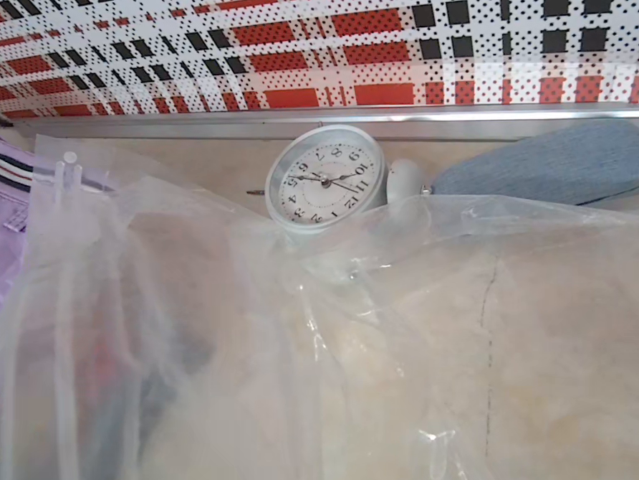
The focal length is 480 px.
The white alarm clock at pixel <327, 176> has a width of 10.6 centimeters.
